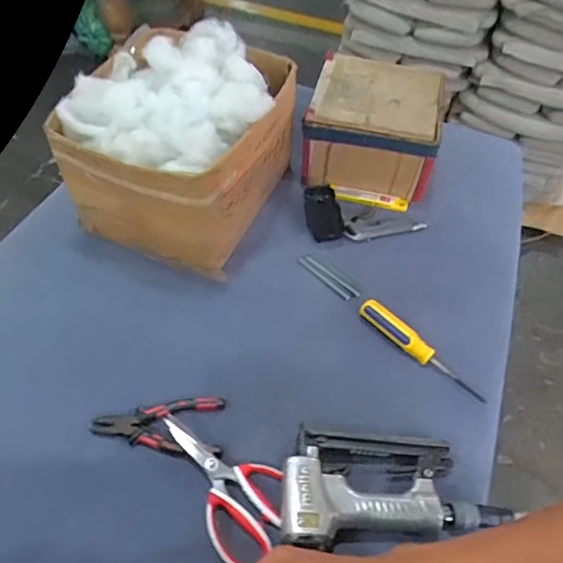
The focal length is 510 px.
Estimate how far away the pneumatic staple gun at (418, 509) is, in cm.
54.8
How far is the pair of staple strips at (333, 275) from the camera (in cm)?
75.4
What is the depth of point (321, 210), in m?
0.82
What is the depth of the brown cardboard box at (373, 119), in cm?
87.2
